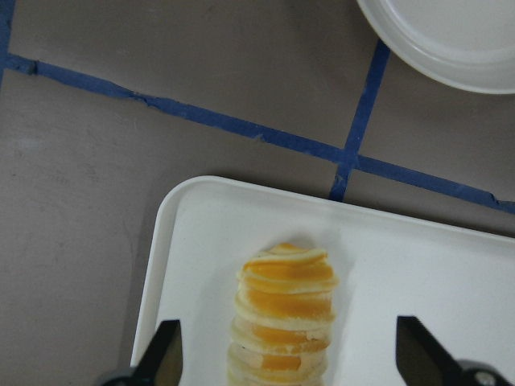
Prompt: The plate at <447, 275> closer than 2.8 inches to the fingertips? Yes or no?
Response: No.

